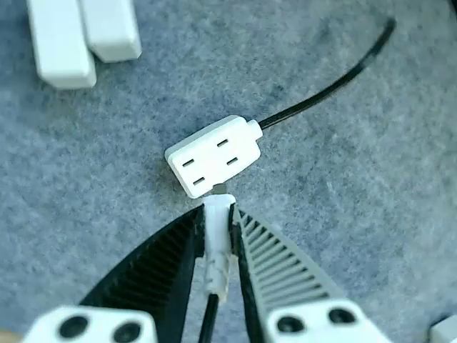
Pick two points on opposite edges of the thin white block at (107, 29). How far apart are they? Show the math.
True span ≈ 2.3 cm
Edge pixels: (86, 33), (136, 24)
Apparent span = √((136 - 86)² + (33 - 24)²) = 51 px
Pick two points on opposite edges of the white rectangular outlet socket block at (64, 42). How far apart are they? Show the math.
True span ≈ 2.1 cm
Edge pixels: (34, 47), (84, 40)
Apparent span = √((84 - 34)² + (47 - 40)²) = 50 px
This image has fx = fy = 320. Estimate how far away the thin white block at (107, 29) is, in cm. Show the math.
Depth = focal length × true span / apparent span = 320 × 2.3 / 51 = 14.4 cm
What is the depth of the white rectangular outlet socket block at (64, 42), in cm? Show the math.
Depth = focal length × true span / apparent span = 320 × 2.1 / 50 = 13.4 cm
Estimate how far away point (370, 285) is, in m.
0.253
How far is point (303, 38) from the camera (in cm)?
19.6
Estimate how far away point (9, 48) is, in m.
0.156
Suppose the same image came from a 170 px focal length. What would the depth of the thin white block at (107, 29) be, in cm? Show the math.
Depth = focal length × true span / apparent span = 170 × 2.3 / 51 = 7.7 cm
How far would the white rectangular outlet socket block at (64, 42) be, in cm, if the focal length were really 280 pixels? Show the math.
Depth = focal length × true span / apparent span = 280 × 2.1 / 50 = 11.8 cm
